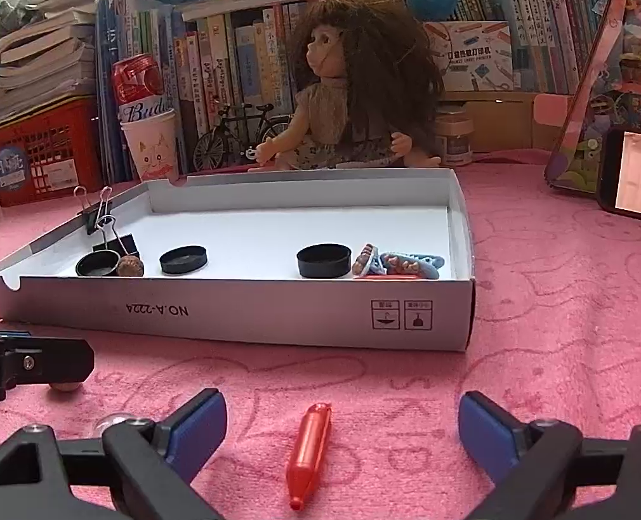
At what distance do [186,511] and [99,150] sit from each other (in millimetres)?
728

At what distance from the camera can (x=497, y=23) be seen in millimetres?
543

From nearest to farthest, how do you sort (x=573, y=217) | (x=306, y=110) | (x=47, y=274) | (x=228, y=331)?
(x=228, y=331), (x=47, y=274), (x=573, y=217), (x=306, y=110)

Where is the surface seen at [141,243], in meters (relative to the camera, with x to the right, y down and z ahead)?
(-0.151, -0.015, 0.380)

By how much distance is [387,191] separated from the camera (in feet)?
1.343

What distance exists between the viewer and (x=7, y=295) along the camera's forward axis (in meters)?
0.258

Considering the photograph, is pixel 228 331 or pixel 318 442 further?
pixel 228 331

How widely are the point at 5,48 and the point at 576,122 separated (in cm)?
81.8

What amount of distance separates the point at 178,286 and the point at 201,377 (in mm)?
45

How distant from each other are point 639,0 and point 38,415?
1.758 ft

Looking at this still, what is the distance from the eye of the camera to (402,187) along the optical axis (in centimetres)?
40.5

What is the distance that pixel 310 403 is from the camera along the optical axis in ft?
0.603

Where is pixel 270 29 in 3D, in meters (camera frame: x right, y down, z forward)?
(-0.074, -0.331, 0.622)

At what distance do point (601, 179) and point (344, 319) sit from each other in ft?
1.023

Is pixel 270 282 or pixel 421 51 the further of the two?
pixel 421 51

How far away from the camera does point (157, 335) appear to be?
0.239 meters

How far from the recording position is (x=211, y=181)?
0.449 meters

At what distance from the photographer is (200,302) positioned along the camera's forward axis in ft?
0.727

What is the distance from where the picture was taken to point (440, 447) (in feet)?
0.500

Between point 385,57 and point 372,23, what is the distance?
1.69 inches

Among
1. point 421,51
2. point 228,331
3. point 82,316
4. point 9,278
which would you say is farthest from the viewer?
point 421,51

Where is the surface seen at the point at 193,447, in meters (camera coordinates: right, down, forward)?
(-0.032, 0.047, 0.109)
